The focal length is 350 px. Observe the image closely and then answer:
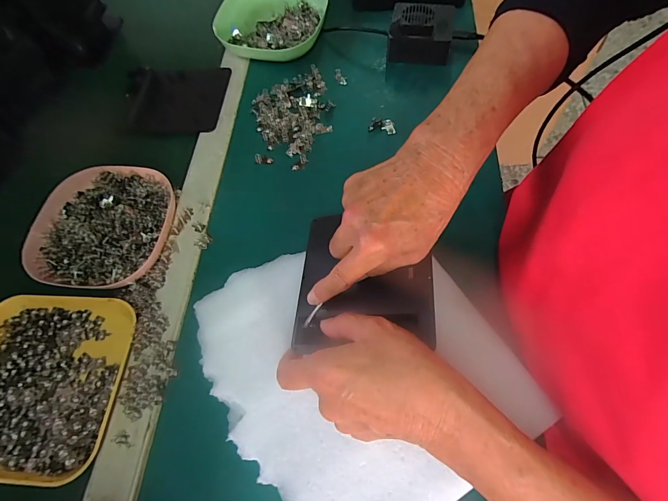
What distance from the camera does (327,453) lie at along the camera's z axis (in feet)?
0.85

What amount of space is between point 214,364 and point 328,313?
0.10 metres

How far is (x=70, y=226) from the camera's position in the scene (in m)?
0.34

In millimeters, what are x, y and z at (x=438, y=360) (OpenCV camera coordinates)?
(65, 68, 218)

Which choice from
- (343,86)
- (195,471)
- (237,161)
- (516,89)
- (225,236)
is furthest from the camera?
(343,86)

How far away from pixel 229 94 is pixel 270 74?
6.4cm

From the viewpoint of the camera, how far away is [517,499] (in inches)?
7.72

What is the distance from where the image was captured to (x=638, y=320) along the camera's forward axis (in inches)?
6.99

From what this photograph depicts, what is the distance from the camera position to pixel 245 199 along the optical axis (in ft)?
1.24

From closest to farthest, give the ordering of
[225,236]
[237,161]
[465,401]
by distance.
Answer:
1. [465,401]
2. [225,236]
3. [237,161]

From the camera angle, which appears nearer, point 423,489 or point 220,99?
point 423,489

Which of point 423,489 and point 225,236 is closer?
point 423,489

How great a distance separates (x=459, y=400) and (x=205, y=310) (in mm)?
219

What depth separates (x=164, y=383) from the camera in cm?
29.7

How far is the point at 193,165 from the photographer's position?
1.318 feet

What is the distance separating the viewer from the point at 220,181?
0.39m

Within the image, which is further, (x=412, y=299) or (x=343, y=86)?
(x=343, y=86)

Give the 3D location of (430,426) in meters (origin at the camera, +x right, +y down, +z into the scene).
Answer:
(0.057, 0.104, 0.208)

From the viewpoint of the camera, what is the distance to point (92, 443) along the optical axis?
282 millimetres

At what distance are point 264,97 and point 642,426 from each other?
0.45m

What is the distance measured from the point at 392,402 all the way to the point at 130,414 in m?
0.22

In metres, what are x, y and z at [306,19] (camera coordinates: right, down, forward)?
(-0.037, -0.310, 0.474)

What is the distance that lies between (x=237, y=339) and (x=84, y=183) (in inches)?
10.06
